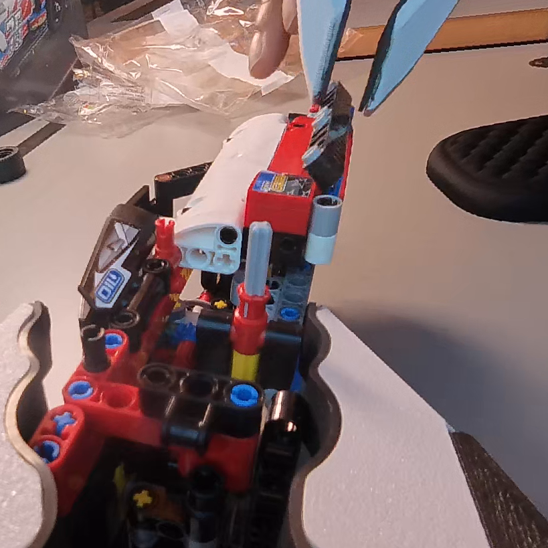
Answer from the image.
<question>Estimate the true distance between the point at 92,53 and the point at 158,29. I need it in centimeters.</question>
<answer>around 9 cm</answer>
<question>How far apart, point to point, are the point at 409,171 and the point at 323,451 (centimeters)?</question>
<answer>around 40 cm</answer>
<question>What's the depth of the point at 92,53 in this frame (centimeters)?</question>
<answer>around 64 cm</answer>
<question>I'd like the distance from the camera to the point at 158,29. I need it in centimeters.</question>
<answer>around 69 cm</answer>
